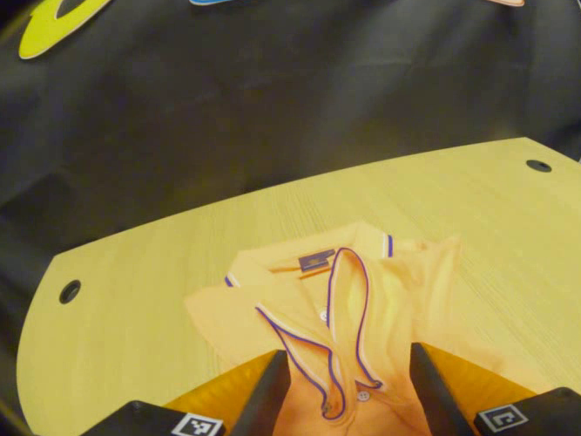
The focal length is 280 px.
**Question:** Between the wooden table at pixel <568, 257> and the surface at <436, 37>, which is at greater depth? Answer in a sentence.
**Answer:** The surface at <436, 37>, it's more distant.

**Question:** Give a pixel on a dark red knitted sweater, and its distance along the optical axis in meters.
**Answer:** This image doesn't seem to have a dark red knitted sweater in it.

